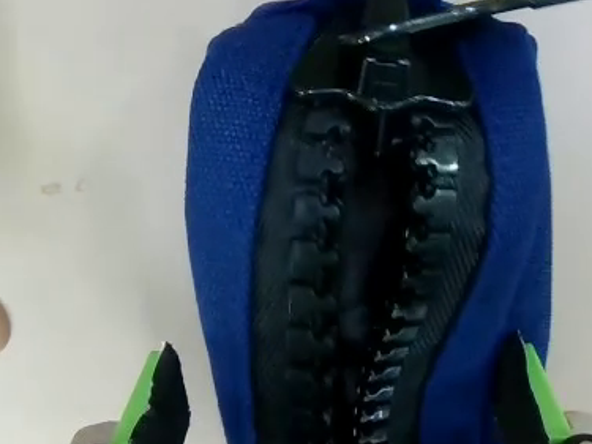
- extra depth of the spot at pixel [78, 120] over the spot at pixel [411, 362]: 3.4 inches
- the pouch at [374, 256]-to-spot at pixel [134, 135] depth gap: 3.6 inches
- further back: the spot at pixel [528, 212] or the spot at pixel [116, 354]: the spot at pixel [116, 354]
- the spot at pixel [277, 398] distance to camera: 4.3 inches
